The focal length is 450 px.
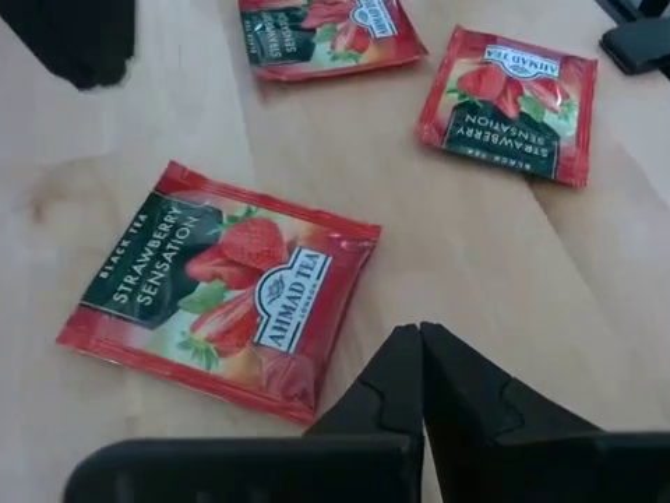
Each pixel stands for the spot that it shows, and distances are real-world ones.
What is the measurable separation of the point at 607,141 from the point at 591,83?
30 millimetres

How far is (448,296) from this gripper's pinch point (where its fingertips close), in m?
0.035

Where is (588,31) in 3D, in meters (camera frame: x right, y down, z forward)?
(0.122, -0.106, 0.207)

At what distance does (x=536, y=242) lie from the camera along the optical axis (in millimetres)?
147

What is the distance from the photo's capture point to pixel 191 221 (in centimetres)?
15.2

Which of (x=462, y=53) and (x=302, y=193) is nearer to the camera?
(x=302, y=193)

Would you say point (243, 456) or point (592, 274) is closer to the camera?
point (243, 456)

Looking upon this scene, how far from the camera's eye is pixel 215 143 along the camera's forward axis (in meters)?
0.174

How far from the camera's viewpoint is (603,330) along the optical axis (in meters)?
0.130

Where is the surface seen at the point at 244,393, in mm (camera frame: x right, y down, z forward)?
(-24, 38, 124)

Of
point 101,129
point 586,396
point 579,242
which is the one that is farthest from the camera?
point 101,129

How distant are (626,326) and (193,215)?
14.1cm

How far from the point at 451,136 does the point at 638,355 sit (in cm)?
9.6

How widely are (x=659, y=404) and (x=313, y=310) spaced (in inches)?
4.00

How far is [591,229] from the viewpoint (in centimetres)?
14.9

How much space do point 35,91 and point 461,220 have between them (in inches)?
6.96

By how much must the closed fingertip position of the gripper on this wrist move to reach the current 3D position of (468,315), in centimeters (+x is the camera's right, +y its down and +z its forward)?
(2.1, -0.1, 2.6)

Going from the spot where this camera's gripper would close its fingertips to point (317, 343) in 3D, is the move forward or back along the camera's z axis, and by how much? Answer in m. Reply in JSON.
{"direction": "forward", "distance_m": 0.021}

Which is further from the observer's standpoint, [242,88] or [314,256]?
[242,88]

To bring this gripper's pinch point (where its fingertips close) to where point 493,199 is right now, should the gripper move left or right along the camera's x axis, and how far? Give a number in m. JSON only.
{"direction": "right", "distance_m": 0.037}

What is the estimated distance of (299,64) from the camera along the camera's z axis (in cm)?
19.2

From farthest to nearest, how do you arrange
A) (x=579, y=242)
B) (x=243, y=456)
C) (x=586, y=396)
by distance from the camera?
(x=579, y=242) → (x=586, y=396) → (x=243, y=456)

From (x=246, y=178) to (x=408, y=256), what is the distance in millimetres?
65

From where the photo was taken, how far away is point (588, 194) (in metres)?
0.157

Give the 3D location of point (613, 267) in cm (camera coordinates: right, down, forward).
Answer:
(9.2, 0.5, 14.1)

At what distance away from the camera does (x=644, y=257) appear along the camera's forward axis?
14.3cm

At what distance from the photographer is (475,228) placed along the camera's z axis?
15.1 cm
